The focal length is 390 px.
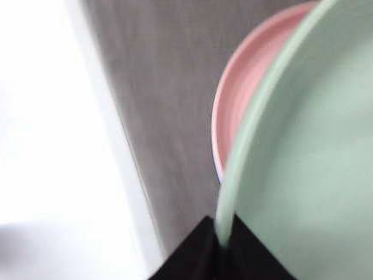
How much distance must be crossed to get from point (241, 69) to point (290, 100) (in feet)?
0.60

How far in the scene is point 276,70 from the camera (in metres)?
0.10

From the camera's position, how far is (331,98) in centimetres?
13.6

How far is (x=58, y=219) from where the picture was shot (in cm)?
28.0

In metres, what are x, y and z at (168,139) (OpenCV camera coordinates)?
(-0.014, 0.000, 0.296)

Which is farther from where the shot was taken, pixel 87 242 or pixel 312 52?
pixel 87 242

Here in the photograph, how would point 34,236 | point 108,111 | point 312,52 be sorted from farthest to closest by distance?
point 108,111 > point 34,236 > point 312,52

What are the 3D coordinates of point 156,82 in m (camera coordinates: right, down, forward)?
(-0.024, -0.045, 0.305)

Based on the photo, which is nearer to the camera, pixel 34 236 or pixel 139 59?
pixel 34 236

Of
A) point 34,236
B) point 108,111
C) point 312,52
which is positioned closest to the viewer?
point 312,52

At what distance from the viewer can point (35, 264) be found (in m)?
0.27

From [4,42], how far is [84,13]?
2.48 inches

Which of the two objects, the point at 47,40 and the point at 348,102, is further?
the point at 47,40

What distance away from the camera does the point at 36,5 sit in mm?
314

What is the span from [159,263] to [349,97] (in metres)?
0.19

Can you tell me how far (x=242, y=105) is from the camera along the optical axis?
0.30 metres

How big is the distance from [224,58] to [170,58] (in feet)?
0.14

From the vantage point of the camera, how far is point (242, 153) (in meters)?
0.10

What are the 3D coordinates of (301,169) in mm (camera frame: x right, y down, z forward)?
(42, 11, 138)

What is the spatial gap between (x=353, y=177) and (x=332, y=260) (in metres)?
0.04

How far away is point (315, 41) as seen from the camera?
0.12m

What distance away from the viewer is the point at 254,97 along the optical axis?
9.7 centimetres

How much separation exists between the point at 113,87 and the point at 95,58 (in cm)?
2.8
